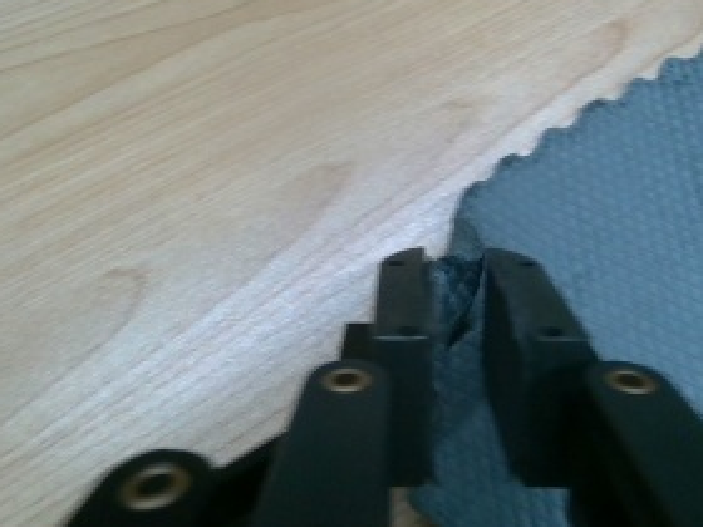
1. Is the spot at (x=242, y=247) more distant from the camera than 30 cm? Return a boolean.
false
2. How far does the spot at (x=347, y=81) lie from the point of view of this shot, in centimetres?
The camera is 13.5 cm from the spot at (x=347, y=81).
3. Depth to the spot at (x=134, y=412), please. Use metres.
Roughly 0.110 m.
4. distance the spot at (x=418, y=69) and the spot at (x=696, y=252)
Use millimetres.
Approximately 77 mm.
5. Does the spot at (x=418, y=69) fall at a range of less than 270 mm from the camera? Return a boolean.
true
